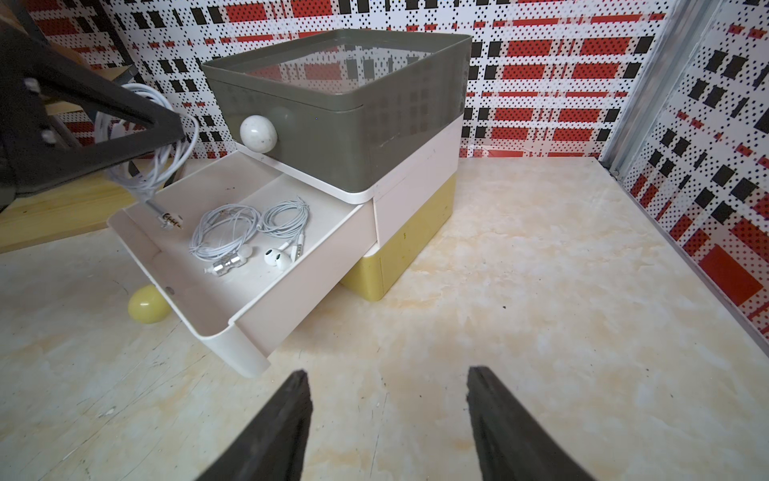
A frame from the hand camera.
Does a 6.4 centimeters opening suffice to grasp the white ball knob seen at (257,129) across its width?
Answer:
Yes
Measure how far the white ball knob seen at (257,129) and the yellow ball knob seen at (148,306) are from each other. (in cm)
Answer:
The distance is about 15.4 centimeters.
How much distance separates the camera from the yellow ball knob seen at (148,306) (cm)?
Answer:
Approximately 20.6 centimeters.
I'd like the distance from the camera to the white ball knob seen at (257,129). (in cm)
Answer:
That's 22.3 centimeters.
